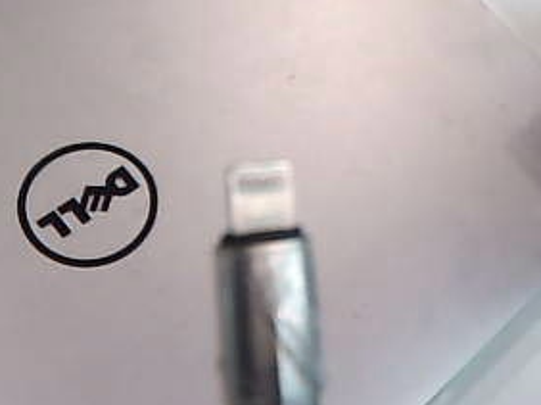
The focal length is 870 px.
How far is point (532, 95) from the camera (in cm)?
32.4
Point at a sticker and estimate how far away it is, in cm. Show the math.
Pixel: (85, 206)
Endpoints: (18, 204), (156, 204)
Apparent size = 156 - 18 = 138 px
Actual size ~ 4.0 cm
Distance from the camera = focal length * actual size / apparent size = 870 * 4.0 / 138 = 25.2 cm
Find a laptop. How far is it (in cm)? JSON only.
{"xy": [4, 100], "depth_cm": 27.3}
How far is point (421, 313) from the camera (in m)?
0.28
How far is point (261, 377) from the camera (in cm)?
8.3
